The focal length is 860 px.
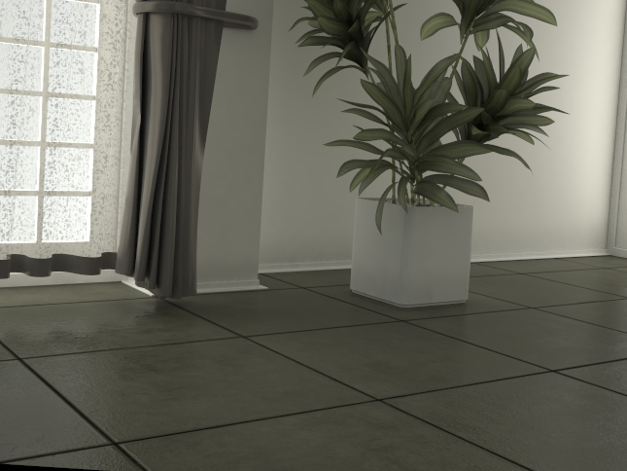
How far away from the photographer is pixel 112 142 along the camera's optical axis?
2.79 meters

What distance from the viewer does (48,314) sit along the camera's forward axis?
2576 mm

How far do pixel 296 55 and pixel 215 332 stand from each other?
4.78ft

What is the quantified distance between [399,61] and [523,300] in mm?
1058

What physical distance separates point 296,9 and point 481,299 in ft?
4.53

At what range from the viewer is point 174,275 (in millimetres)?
2703

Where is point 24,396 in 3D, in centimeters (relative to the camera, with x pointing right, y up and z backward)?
(-60, -33, -183)

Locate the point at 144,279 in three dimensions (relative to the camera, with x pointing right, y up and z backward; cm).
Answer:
(-50, -13, -257)

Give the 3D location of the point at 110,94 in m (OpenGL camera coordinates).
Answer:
(-0.63, 0.44, -2.67)

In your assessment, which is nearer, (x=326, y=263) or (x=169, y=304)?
(x=169, y=304)

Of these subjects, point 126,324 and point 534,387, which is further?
point 126,324

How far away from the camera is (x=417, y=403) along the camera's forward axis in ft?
6.34

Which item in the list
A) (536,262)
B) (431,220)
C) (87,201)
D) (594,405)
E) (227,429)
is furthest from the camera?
(536,262)

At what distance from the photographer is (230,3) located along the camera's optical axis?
2979mm

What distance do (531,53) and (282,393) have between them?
1.66 m

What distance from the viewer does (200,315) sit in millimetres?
2681

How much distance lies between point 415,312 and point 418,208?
356 mm

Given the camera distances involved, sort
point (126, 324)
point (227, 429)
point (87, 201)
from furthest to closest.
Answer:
point (87, 201) > point (126, 324) > point (227, 429)

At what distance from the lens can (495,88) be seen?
10.00ft

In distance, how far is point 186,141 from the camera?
2695mm

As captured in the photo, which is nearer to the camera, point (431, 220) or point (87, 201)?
point (87, 201)

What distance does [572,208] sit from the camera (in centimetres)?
461

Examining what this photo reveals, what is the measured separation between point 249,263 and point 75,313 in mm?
746
